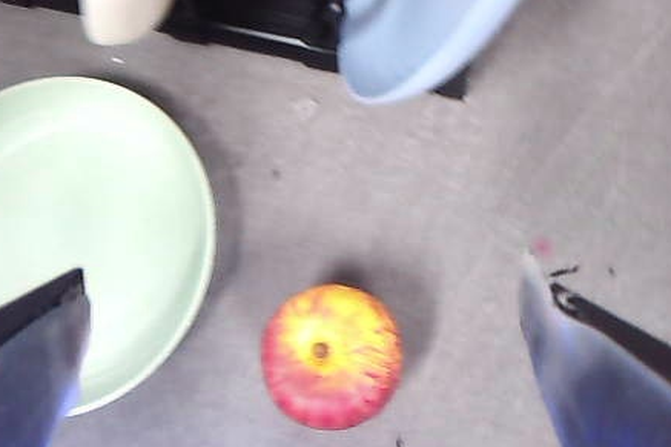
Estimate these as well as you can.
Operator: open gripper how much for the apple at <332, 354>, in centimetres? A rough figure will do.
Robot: about 7 cm
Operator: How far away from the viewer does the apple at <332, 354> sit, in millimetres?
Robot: about 333 mm
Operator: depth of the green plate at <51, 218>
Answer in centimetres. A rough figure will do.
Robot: about 43 cm
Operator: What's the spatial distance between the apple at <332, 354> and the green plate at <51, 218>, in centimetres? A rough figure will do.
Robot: about 21 cm
